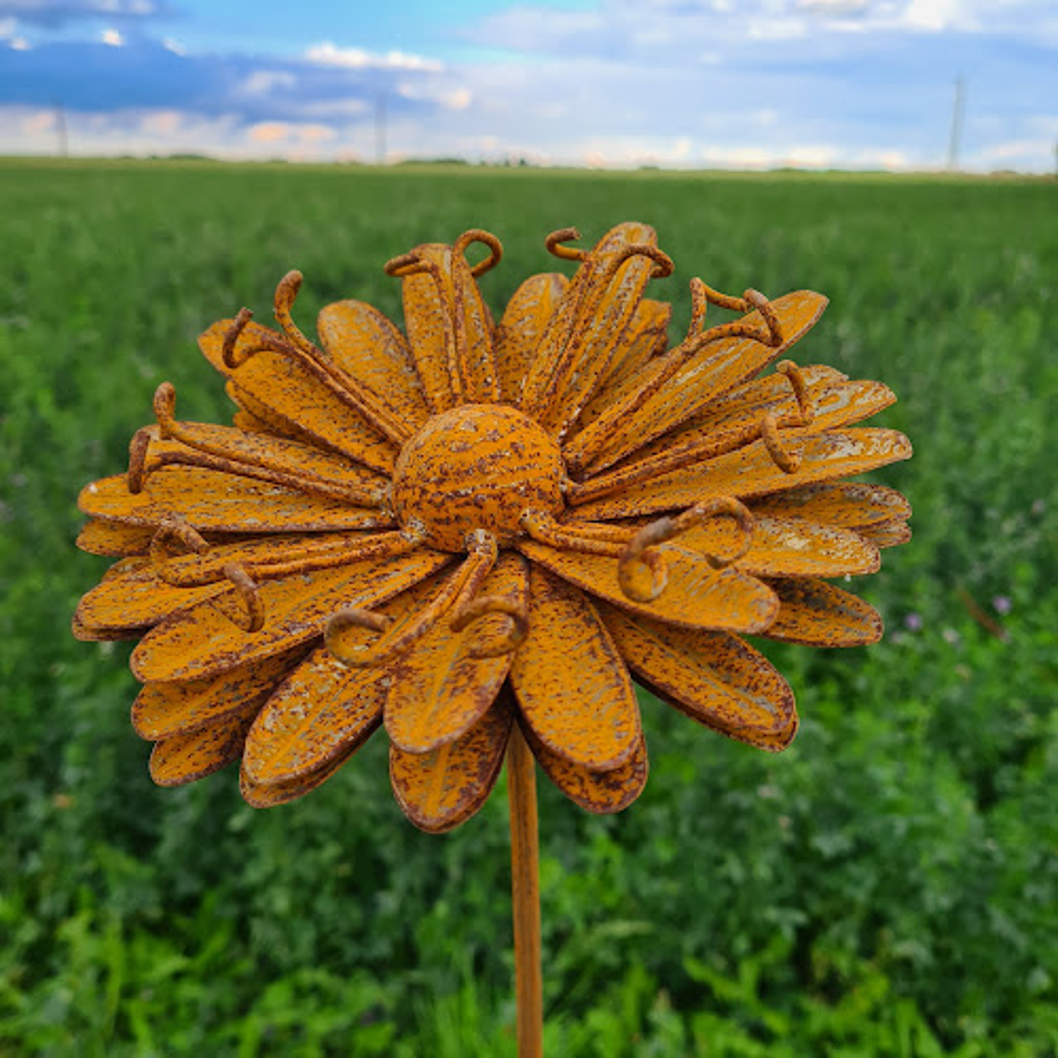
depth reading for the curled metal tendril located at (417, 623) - 0.272 m
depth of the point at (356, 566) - 0.300 m
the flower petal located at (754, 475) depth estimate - 0.299 m
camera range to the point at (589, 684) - 0.267 m
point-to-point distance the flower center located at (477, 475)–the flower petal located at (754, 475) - 0.058 m
